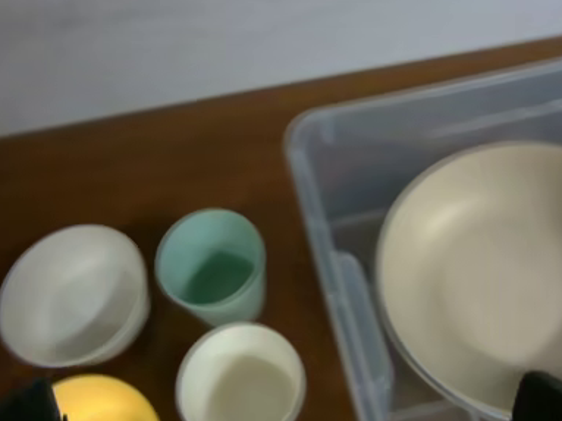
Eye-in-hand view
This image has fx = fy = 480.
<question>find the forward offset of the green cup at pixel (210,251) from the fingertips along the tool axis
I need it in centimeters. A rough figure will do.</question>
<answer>26 cm.</answer>
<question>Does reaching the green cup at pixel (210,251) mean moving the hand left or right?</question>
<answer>Left.</answer>
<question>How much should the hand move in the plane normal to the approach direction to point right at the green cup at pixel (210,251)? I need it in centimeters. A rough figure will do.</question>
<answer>Left by 6 cm, then down by 11 cm.</answer>
